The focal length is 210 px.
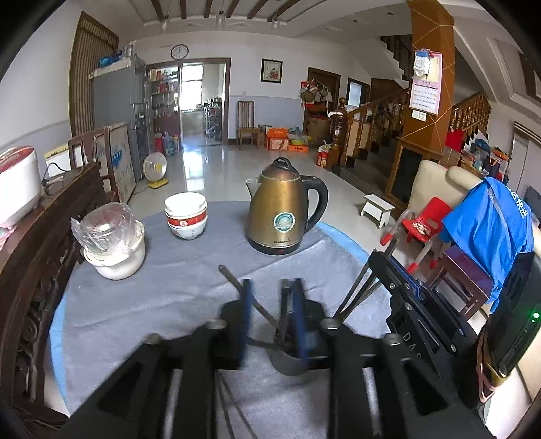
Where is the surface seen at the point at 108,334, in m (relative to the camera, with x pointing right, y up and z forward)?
(-0.330, -0.212, 0.288)

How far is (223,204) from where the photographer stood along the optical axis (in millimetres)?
749

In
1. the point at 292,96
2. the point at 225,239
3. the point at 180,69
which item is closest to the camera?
the point at 225,239

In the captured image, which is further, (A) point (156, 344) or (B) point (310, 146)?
(B) point (310, 146)

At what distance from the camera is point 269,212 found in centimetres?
48.6

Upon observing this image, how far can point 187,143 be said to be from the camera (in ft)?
13.372

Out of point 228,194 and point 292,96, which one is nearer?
point 228,194

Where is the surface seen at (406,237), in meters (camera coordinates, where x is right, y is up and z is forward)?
(1.316, -0.061, 1.688)

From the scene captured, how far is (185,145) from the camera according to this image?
4.063 meters

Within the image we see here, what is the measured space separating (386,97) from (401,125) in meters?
0.594

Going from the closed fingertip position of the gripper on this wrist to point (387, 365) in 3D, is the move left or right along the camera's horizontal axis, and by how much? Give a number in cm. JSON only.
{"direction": "right", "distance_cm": 4.5}

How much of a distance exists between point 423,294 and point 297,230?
15.59 inches

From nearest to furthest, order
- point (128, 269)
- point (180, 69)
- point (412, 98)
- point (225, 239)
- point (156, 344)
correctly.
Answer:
point (156, 344) < point (128, 269) < point (225, 239) < point (412, 98) < point (180, 69)

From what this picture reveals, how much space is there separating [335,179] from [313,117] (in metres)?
2.449

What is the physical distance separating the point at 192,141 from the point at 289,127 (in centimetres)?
226.6

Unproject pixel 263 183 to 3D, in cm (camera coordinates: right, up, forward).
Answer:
(-1.5, 11.1, 47.4)

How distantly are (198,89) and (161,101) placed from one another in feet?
2.712

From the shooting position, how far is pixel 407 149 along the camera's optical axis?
169.9 centimetres

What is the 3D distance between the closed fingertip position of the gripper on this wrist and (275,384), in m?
0.258

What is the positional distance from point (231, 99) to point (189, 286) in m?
4.469

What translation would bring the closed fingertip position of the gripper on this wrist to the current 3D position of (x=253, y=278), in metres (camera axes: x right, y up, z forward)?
(-0.038, -0.075, 0.338)

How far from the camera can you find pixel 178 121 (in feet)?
11.783

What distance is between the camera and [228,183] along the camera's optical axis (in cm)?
250.9

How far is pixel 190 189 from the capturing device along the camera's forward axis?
2.296m

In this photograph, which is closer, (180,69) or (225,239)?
(225,239)

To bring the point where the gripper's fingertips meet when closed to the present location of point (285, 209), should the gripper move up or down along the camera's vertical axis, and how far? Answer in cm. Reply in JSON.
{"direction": "up", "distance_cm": 8.6}

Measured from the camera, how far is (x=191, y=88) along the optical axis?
11.167 ft
